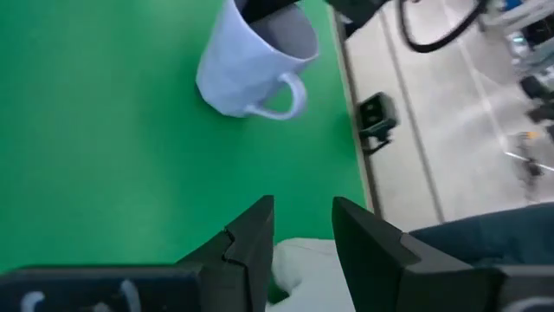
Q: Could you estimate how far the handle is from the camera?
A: 23.7 cm
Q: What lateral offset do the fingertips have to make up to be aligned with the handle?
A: left by 0.2 cm
